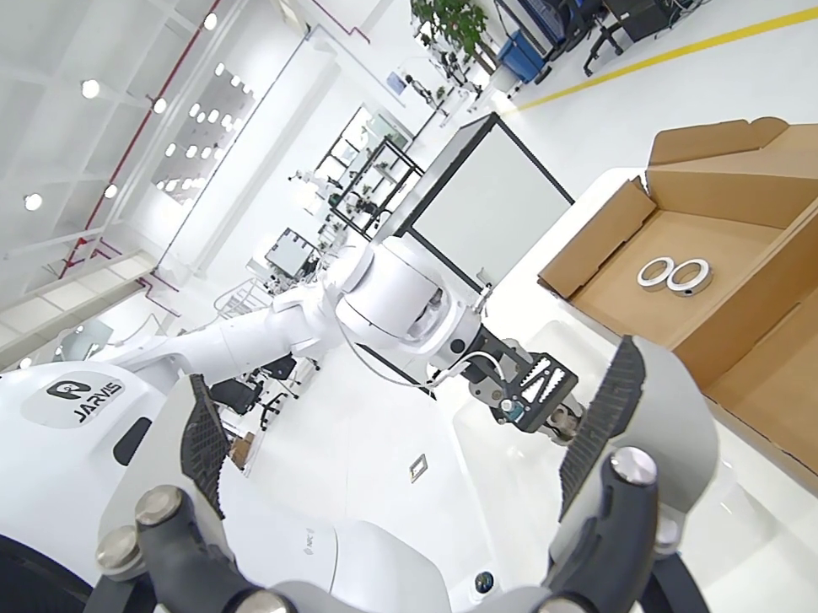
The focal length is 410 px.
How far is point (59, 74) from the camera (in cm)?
370.6
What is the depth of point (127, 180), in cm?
538.2
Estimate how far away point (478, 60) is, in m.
4.104
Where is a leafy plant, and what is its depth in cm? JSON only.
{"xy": [448, 14], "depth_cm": 357.4}
